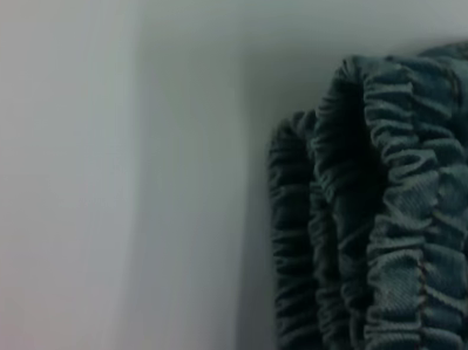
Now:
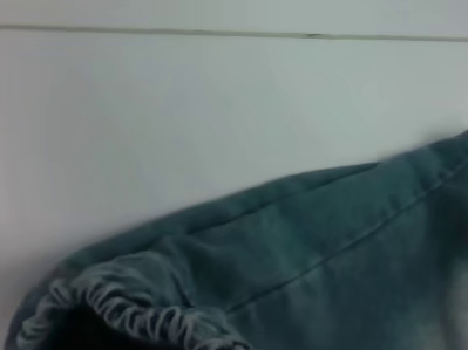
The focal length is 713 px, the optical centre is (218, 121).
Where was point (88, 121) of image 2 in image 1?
out of view
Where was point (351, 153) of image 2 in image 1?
out of view
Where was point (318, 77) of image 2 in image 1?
out of view
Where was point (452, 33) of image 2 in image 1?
out of view
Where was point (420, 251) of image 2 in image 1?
out of view
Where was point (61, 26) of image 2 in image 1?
out of view
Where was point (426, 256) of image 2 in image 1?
out of view
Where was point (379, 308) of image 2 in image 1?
out of view
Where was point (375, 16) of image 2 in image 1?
out of view
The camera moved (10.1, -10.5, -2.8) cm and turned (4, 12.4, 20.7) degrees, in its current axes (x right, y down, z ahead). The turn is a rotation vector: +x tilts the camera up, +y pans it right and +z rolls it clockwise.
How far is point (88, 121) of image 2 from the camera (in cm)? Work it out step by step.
In image 1: out of view, so can't triangulate
Estimated depth ≈ 38.5 cm
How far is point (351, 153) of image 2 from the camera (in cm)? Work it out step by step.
In image 1: out of view, so can't triangulate
Estimated depth ≈ 49.8 cm
